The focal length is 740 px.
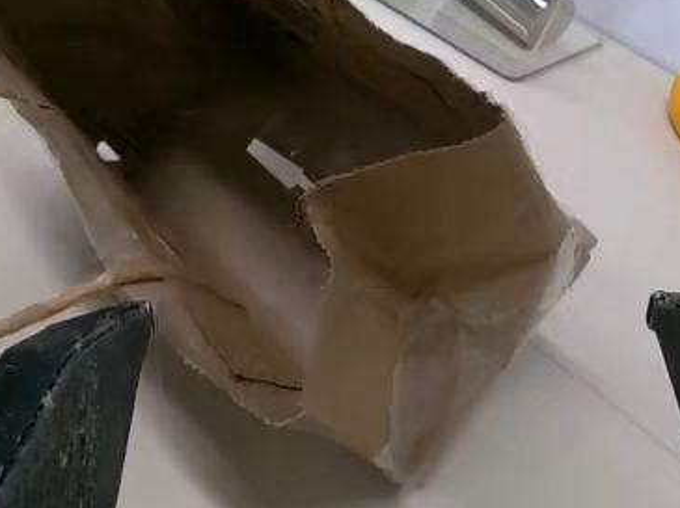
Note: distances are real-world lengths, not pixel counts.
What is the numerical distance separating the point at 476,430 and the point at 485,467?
0.65 inches

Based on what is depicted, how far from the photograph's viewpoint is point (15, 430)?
0.214 feet

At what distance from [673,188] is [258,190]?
305mm

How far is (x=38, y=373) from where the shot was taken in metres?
0.073

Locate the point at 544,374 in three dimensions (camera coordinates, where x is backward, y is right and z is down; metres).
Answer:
(-0.322, 0.089, 0.053)

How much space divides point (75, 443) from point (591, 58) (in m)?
0.618

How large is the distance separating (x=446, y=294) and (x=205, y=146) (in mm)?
150

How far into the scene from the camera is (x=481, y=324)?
0.247 metres

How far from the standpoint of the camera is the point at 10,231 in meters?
0.295

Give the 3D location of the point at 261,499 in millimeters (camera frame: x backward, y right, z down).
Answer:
(-244, -26, 82)

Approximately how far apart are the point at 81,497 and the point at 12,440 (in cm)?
1.4

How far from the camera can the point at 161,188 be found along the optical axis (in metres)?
0.321

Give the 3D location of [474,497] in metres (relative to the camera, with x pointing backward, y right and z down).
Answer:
(-0.266, 0.048, 0.088)

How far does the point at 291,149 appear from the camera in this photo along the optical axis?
32.8 cm

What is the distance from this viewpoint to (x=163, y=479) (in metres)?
0.238

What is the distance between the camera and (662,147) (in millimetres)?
532

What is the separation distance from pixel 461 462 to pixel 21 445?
9.15 inches

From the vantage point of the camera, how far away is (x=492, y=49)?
1.843 ft
